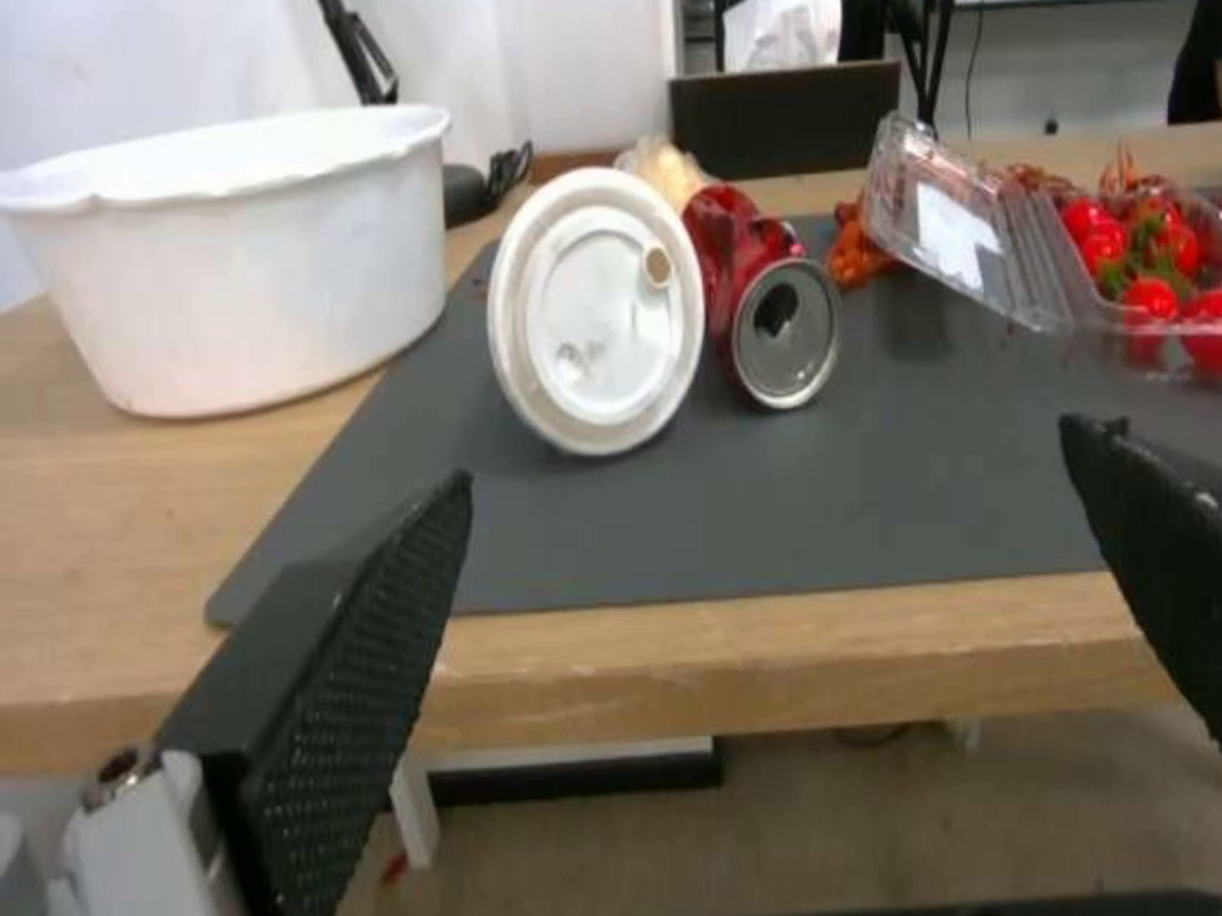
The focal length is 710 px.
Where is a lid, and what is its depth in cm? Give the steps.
Pixel: (597, 281)
Endpoints: (488, 311), (703, 311)
Apparent size = 703 - 488 = 215 px
Actual size ≈ 8.6 cm
Depth = focal length × actual size / apparent size = 710 × 8.6 / 215 = 28.4 cm
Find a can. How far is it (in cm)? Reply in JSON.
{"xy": [773, 303], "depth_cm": 31.9}
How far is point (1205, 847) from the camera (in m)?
1.02
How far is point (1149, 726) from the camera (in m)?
1.19
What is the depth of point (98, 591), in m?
0.26
